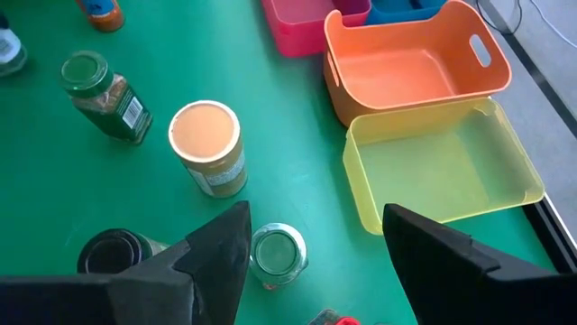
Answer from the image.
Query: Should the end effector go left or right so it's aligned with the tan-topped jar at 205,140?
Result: Left
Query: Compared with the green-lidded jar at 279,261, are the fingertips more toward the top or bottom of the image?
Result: Top
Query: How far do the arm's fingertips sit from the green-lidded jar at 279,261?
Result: 11.7 cm
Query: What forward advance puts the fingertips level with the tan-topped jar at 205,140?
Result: 13.5 cm
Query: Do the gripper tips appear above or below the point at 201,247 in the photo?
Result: Above
